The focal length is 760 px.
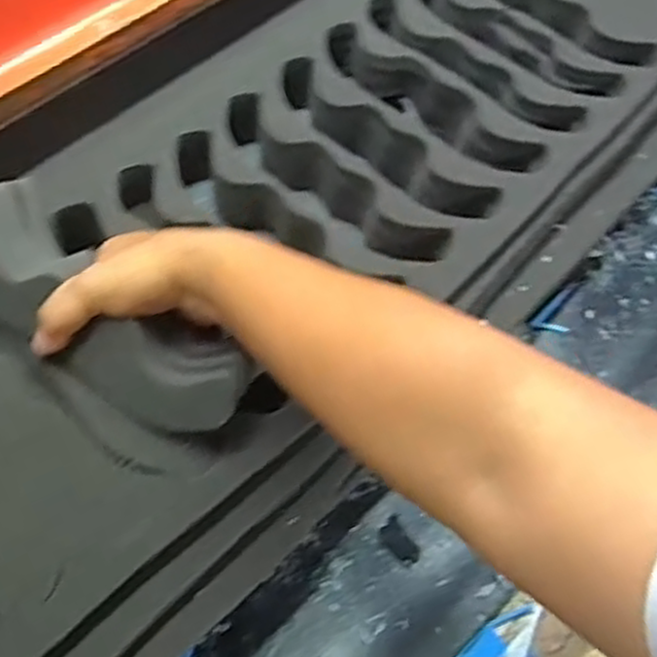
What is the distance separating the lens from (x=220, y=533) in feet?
1.53

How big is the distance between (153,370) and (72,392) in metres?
0.06

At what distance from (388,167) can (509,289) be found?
5.72 inches

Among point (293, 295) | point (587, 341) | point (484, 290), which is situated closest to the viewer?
point (293, 295)

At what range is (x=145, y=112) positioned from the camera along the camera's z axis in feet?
1.96

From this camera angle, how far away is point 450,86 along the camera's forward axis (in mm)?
624

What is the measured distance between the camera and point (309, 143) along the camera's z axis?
60.4 centimetres

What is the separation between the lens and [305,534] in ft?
1.73

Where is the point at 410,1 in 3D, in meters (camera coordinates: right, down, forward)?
(0.073, -0.291, 0.696)

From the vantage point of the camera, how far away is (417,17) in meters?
0.69

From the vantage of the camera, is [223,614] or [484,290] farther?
[484,290]

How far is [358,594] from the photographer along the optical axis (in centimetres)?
51.0

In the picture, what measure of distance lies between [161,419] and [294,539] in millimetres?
142

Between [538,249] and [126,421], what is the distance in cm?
34.6

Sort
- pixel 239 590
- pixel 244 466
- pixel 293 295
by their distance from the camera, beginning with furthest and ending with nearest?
pixel 239 590 → pixel 244 466 → pixel 293 295

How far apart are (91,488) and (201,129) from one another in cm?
30.0

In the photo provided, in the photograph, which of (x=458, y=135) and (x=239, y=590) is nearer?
(x=239, y=590)

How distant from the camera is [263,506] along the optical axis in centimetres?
47.1

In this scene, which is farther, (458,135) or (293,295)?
(458,135)

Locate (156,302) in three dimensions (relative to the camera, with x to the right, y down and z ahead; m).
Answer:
(-0.101, -0.015, 0.446)

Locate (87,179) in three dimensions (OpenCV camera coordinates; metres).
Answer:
(-0.175, -0.108, 0.557)

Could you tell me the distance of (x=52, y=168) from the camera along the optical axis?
0.53 meters

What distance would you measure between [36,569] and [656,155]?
1.995 feet
